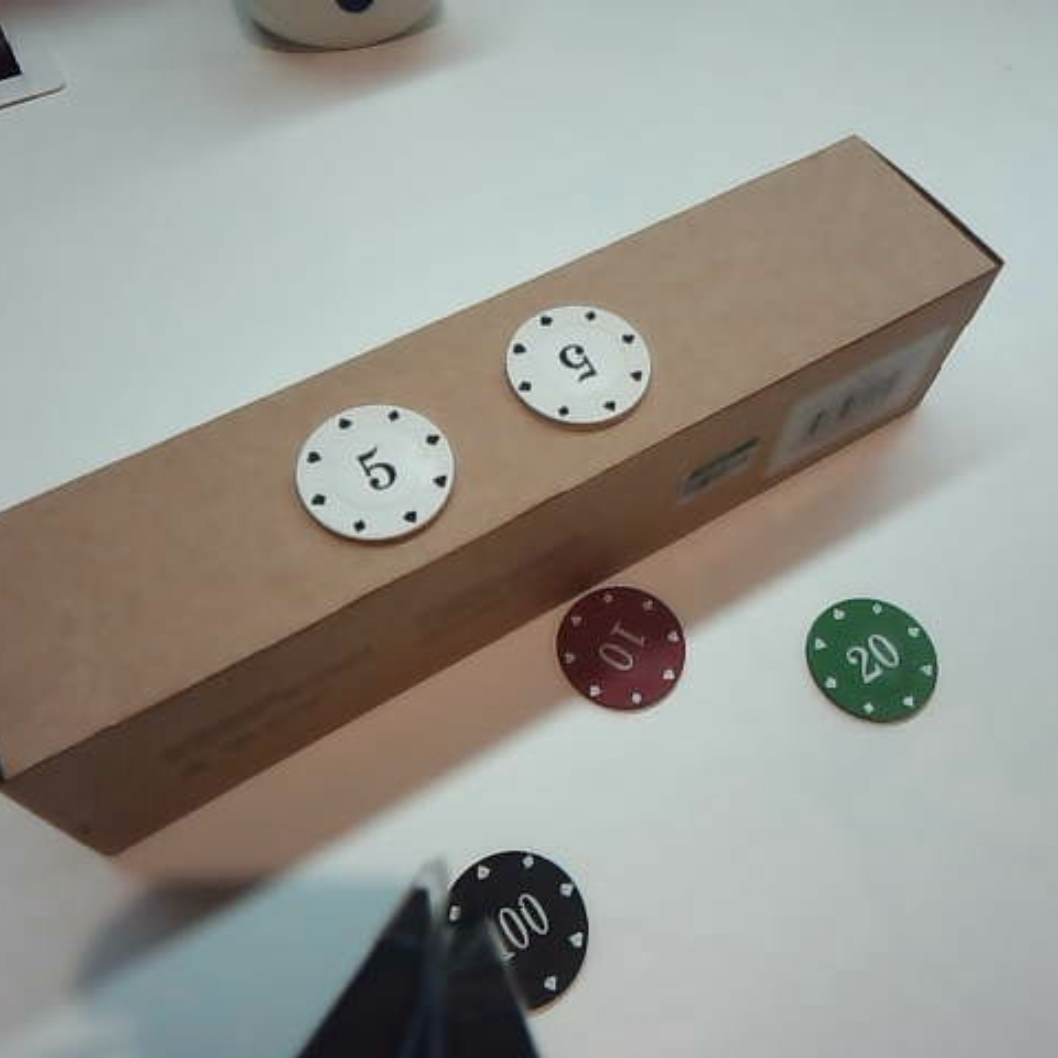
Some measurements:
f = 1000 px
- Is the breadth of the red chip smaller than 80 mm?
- yes
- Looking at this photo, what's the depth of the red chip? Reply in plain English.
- The red chip sits about 300 mm away.
